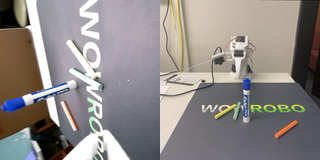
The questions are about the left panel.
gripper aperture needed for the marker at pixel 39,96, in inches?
0.7 inches
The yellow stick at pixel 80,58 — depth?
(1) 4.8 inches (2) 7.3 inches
2
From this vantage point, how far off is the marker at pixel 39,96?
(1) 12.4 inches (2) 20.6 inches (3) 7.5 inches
3
